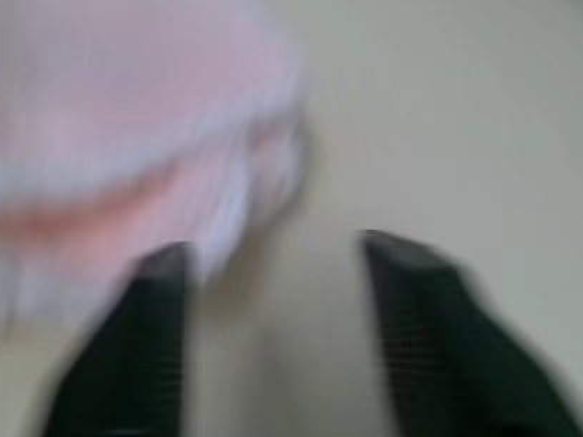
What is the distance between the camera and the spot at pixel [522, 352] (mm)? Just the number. 69
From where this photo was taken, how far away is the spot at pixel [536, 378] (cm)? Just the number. 6.8
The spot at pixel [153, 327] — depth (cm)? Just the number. 6.9
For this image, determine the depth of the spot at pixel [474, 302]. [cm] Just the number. 7.4
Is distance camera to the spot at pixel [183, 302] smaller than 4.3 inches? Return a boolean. True
